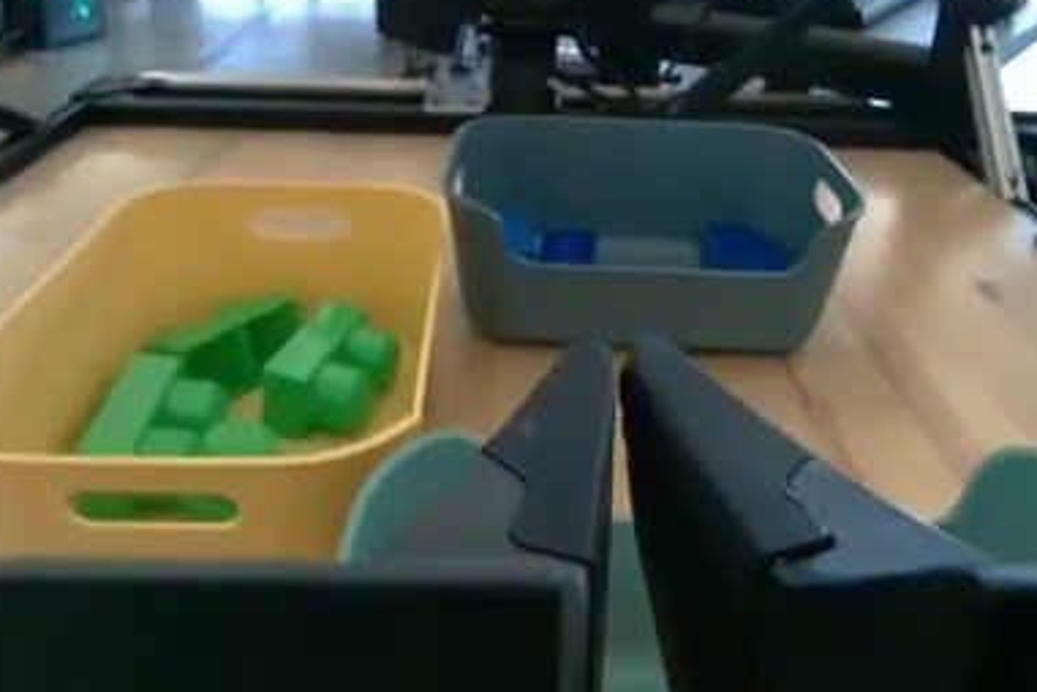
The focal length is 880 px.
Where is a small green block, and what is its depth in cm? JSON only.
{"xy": [238, 437], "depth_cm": 32.9}
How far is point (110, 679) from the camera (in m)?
0.036
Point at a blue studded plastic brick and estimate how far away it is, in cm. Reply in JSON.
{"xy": [738, 249], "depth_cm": 50.7}
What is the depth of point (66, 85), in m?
3.755
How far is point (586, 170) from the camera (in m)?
0.529
